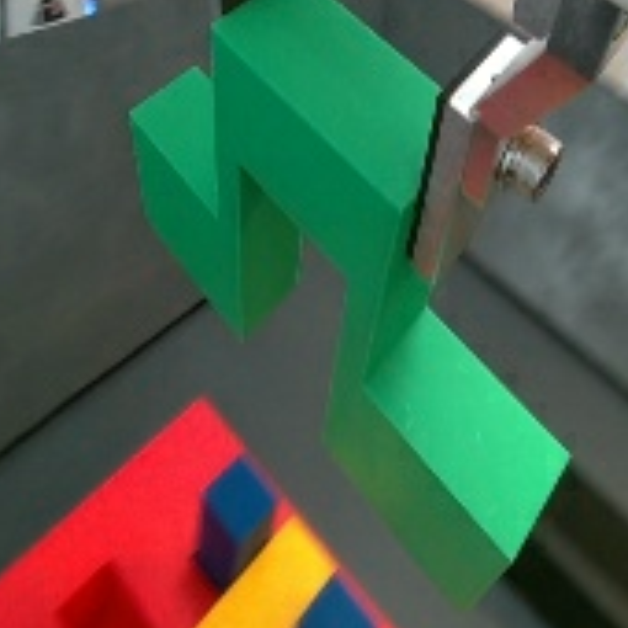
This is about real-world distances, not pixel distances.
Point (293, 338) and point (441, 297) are 17.1 cm apart.
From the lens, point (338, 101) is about 13.3 cm away.
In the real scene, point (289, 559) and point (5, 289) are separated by 25.3 cm, point to point.
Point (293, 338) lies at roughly 53.5 cm from the camera.
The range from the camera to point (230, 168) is 16.4 cm.
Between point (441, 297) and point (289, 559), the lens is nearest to point (289, 559).
